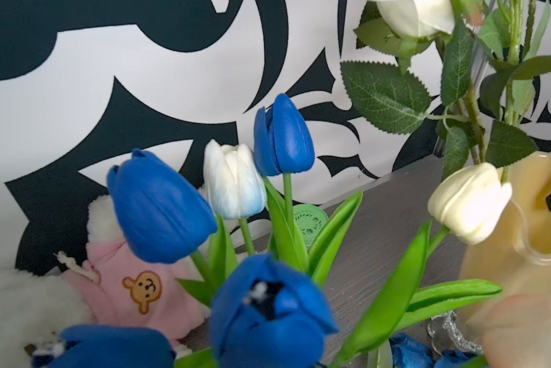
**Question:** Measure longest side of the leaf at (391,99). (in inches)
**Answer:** 2.1 in

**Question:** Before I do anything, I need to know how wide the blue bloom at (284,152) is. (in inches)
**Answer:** 1.2 in

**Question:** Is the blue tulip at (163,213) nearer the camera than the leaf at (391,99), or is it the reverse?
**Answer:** the blue tulip

